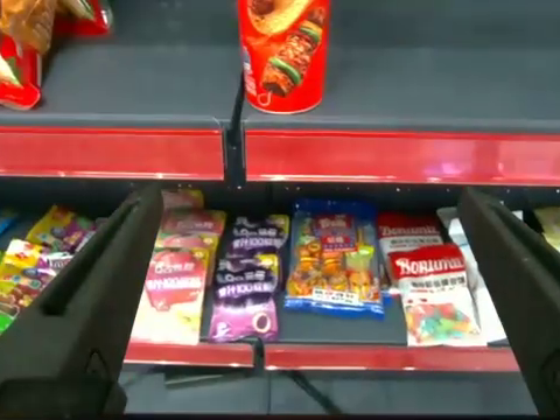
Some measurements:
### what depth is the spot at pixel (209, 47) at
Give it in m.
About 0.376 m

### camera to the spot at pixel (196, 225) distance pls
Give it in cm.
About 69.6 cm

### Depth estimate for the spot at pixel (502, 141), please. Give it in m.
About 0.278 m

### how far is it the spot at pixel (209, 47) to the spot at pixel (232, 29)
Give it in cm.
About 4.4 cm

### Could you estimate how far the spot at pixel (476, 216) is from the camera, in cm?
About 11.6 cm

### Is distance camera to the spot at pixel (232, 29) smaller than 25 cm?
No

